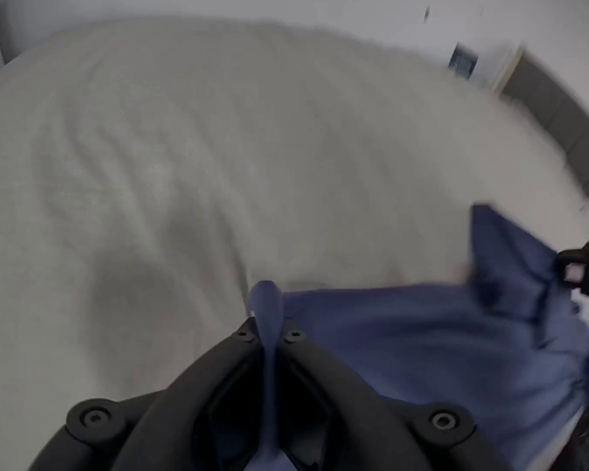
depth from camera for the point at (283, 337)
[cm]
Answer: 9.1
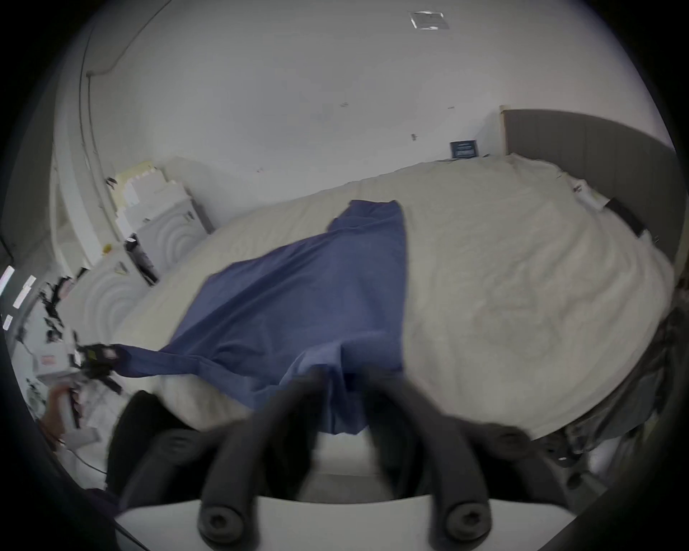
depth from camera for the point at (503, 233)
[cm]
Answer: 33.7
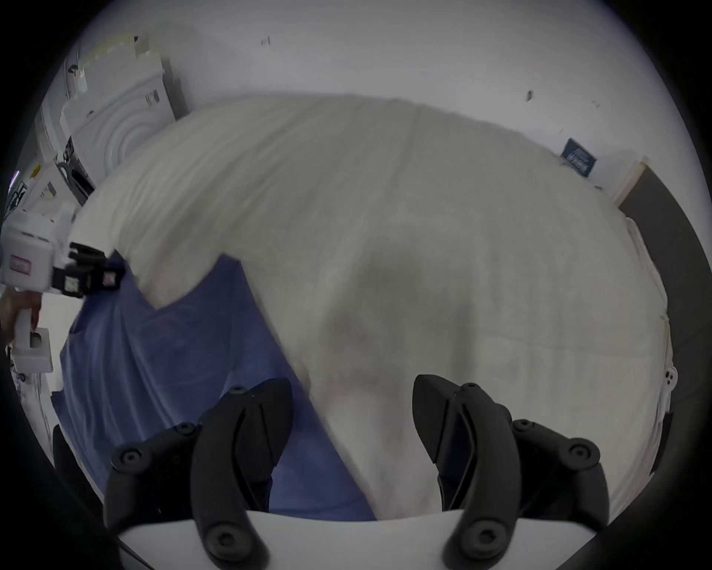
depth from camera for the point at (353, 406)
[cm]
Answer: 11.5
